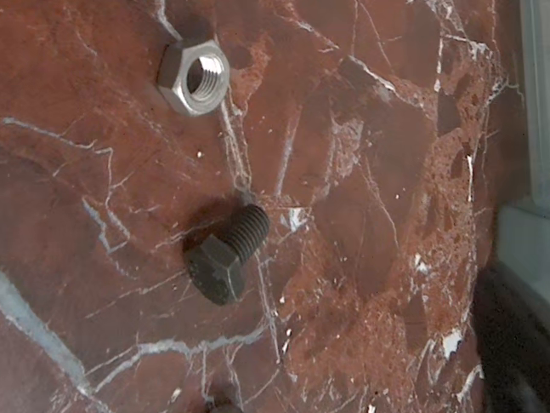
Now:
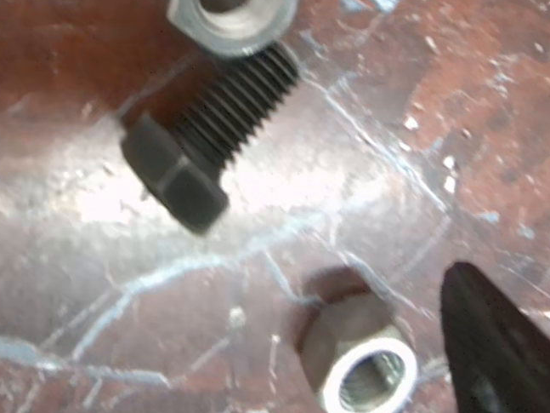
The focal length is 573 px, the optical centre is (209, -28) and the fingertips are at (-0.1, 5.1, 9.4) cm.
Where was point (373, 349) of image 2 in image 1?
out of view
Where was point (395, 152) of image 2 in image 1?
[272, 314]
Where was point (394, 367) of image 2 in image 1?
out of view
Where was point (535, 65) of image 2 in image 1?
[332, 290]
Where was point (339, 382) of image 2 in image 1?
out of view
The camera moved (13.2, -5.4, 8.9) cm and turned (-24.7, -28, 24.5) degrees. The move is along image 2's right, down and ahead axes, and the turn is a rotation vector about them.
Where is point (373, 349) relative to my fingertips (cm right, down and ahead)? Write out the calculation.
Same point in image 1: out of view, so can't triangulate
Estimated depth ≈ 12.9 cm
Right of the camera ≈ 3.7 cm
Down from the camera ≈ 7.9 cm
From the fingertips = (right, down, depth) - fingertips = (3.7, 7.9, 12.9) - (-0.1, 5.1, 9.4) = (3.8, 2.8, 3.5) cm
Between the fingers? no
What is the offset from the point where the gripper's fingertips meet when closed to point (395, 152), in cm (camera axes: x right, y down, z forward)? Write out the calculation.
Same point in image 1: (272, 314)
Lens distortion: small
Without the rotation = (272, 314) rotated by (24.7, 28, -24.5) degrees = (668, -45)
Shift in x = 668 - 395 = 273 px
Pixels from centre = 668 - 209 = 459 px
Depth = (focal length · move right - pixels from centre · move ahead) / shift = (573 · 13.2 - 459 · 8.9) / 273 = (7563.6 - 4085.1) / 273 = 3478.5 / 273 = 12.7 cm
Right of the camera ≈ 4.1 cm
Down from the camera ≈ 3.7 cm
From the fingertips = (right, down, depth) - fingertips = (4.1, 3.7, 12.7) - (-0.1, 5.1, 9.4) = (4.2, -1.4, 3.3) cm
Between the fingers? no
